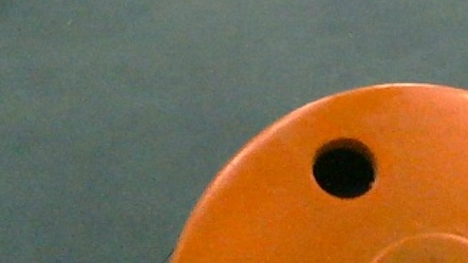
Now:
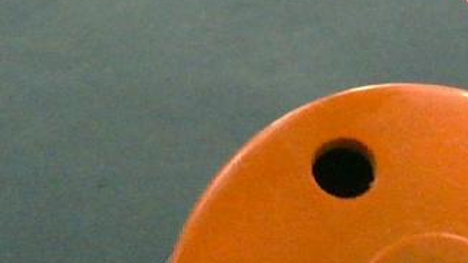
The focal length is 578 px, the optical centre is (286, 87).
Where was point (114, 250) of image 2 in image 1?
out of view
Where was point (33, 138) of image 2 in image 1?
[135, 168]
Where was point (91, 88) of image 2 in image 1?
[188, 112]
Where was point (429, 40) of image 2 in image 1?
out of view
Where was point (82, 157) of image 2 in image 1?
[186, 193]
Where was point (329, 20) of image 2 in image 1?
[429, 44]
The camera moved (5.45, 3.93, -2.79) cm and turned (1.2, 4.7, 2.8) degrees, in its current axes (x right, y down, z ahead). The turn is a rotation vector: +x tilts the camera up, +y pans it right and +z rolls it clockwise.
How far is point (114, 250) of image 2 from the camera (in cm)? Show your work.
Match in image 1: out of view, so can't triangulate
Estimated depth ≈ 37.9 cm
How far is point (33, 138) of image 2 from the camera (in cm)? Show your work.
Match in image 1: (135, 168)
Lens distortion: small
With the camera's turn undone = (135, 168) rotated by (-1.2, -4.7, -2.8) degrees = (87, 191)
Parallax in x = 87 - 33 = 54 px
Pixels from centre = 87 - 286 = -199 px
Depth = (focal length × move right - pixels from centre × move ahead) / parallax = (578 × 5.45 - (-199) × (-2.79)) / 54 = (3150.1 - 555.21) / 54 = 2594.89 / 54 = 48.1 cm
